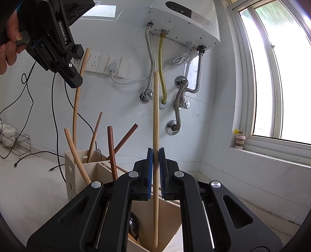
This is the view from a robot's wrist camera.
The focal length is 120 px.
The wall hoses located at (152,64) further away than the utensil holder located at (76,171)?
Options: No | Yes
Yes
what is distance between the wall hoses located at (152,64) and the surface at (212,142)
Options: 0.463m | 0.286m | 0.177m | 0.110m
0.463m
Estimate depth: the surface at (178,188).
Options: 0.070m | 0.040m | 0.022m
0.070m
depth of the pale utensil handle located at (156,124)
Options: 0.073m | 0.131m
0.131m
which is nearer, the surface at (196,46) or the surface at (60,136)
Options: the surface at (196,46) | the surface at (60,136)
the surface at (60,136)
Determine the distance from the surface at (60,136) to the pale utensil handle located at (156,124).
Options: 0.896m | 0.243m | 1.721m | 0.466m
0.466m
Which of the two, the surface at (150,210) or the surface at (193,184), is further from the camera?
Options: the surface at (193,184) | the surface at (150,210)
the surface at (150,210)
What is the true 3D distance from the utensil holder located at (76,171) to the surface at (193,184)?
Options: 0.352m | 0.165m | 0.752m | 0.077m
0.165m
